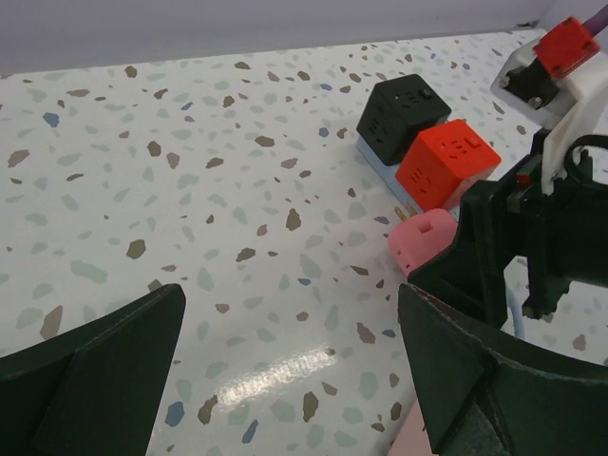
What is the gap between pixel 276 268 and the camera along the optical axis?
0.33 metres

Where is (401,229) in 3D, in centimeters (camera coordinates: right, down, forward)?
(7.6, -0.1, 31.0)

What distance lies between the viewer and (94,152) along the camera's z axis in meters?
0.35

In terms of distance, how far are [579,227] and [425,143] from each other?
15.5 cm

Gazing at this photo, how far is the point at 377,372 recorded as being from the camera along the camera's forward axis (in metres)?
0.30

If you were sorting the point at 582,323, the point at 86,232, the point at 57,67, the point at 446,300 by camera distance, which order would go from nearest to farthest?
the point at 446,300 < the point at 86,232 < the point at 582,323 < the point at 57,67

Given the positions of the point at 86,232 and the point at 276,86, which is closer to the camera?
the point at 86,232

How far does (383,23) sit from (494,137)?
25.2 centimetres

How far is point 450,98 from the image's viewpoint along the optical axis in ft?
1.68

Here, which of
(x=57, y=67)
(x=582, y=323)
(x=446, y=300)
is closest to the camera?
(x=446, y=300)

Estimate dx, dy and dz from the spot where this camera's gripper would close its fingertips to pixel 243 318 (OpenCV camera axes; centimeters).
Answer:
(-4.5, 4.6, 15.0)

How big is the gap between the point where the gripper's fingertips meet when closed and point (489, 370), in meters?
0.09

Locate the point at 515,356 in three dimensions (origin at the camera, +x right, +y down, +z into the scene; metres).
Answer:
(0.043, 0.026, 0.077)

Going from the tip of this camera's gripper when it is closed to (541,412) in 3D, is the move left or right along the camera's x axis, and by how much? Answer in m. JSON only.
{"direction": "right", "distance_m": 0.046}

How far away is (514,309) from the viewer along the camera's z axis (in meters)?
0.33

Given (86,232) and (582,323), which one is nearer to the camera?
(86,232)

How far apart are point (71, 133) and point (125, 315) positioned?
332mm

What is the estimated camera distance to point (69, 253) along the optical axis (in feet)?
0.98

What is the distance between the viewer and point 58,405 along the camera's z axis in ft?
0.24

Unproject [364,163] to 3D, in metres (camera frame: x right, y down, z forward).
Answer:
(0.060, -0.075, 0.413)

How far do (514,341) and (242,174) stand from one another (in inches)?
12.54

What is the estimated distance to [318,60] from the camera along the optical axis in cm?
49.6

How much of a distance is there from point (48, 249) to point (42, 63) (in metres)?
0.25

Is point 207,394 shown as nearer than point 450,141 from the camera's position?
Yes

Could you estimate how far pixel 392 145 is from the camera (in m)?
0.36

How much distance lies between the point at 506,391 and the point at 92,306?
0.29 m

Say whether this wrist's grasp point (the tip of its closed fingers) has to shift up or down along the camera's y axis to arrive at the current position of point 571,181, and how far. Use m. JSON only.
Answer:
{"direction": "up", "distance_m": 0.051}
